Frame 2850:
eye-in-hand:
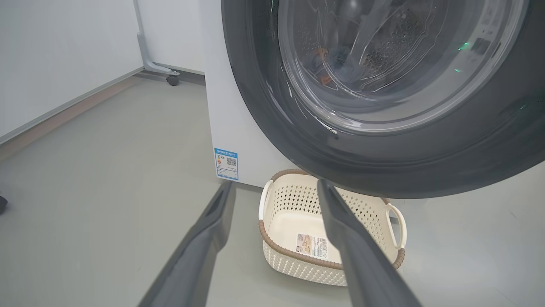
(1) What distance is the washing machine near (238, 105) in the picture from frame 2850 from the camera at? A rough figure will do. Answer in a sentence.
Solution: The camera is 44 cm from the washing machine near (238, 105) in the picture from frame 2850.
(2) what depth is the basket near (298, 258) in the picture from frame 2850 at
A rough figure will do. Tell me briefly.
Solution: About 36 cm from the camera.
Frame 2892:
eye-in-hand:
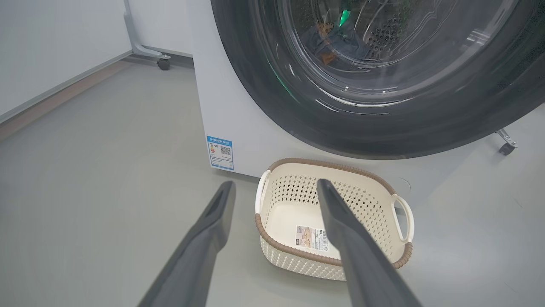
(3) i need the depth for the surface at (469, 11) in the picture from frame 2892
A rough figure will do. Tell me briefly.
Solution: 27 cm or so.
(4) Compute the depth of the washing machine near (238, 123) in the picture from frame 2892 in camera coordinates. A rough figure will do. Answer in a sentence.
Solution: That's 44 cm.
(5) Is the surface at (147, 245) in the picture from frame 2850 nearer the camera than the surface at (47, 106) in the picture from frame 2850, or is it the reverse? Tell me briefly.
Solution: Closer: the surface at (147, 245) in the picture from frame 2850
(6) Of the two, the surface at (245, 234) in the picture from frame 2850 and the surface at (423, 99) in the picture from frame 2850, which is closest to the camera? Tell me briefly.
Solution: the surface at (423, 99) in the picture from frame 2850
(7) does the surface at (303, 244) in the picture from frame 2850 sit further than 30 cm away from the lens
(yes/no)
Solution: yes
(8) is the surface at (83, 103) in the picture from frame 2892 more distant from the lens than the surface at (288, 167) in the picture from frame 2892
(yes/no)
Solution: yes
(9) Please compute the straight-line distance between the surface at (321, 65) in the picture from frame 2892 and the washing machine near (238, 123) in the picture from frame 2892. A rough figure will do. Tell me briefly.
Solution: ~20 cm
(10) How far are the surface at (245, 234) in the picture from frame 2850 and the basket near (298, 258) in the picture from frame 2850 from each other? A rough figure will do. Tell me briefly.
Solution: 17 cm or so.
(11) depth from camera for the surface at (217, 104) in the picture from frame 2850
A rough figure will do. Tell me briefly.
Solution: 44 cm from the camera.
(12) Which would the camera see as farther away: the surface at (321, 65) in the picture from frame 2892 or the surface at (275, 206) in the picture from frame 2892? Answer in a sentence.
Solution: The surface at (275, 206) in the picture from frame 2892 is deeper.
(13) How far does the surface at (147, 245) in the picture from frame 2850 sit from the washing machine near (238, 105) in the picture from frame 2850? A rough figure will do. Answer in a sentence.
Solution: It comes to 37 cm.
